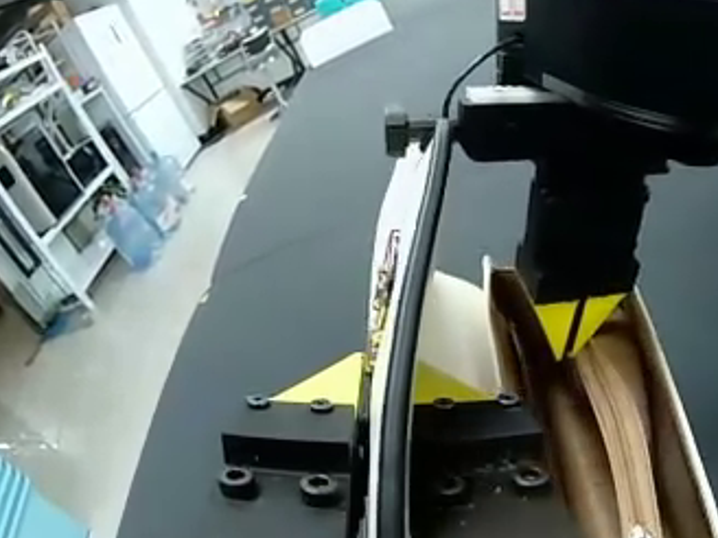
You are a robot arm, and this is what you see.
less depth (the point at 88,90 vs the point at 191,97): point at 88,90
the point at 9,191 vs the point at 248,276 depth delta (cm): 202
the point at 519,512 or the point at 128,256 nearer camera: point at 519,512
the point at 60,289 depth value (cm): 299
Euclidean the point at 88,90–the point at 248,276 (cm): 428
